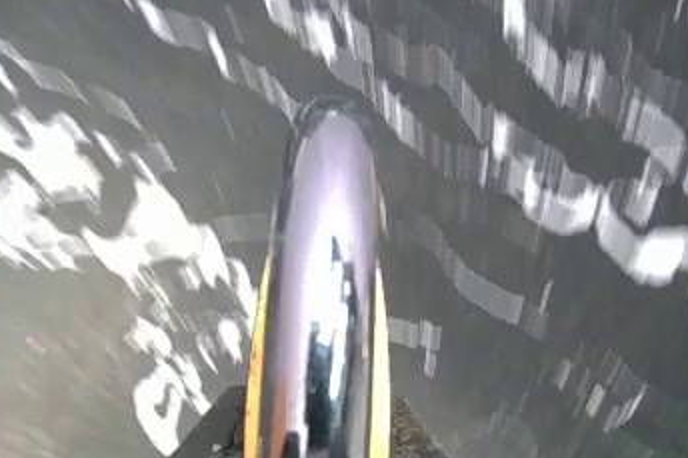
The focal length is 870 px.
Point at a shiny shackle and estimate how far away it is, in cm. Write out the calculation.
Pixel: (319, 409)
Edges: (247, 406), (389, 411)
Span in pixels = √((389 - 247)² + (411 - 406)²) = 142 px
True span ≈ 1.7 cm
Distance from the camera = focal length · true span / span in pixels = 870 · 1.7 / 142 = 10.4 cm
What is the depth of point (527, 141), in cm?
29.4
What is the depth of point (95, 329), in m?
0.222
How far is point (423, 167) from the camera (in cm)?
27.5
